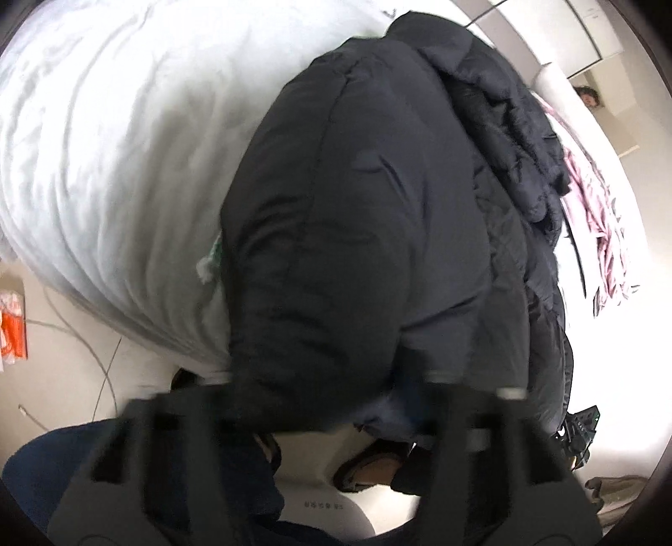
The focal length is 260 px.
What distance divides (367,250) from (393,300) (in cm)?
2.2

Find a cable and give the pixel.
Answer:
[84, 336]

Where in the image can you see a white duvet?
(105, 147)

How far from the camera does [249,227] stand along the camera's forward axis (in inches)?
4.10

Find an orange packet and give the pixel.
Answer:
(13,328)

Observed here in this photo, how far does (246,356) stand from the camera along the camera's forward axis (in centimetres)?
8.7

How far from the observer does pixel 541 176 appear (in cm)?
28.0

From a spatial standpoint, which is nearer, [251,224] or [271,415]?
[271,415]

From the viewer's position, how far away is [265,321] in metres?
0.091

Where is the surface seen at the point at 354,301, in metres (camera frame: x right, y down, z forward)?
(0.009, 0.011, 0.092)

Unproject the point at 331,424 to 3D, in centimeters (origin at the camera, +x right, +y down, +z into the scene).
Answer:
(0.1, 5.1, 7.5)

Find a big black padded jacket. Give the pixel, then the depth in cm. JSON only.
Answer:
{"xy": [357, 210], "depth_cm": 10.1}

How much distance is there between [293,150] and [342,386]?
10.2 cm

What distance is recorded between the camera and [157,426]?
5.3cm

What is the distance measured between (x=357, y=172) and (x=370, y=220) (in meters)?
0.024

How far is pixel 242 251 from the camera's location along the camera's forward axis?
106mm

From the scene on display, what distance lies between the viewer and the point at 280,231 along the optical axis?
99mm

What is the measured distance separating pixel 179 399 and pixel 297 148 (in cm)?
11.1

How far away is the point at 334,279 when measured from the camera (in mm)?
92

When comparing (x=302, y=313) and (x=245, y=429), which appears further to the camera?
(x=302, y=313)
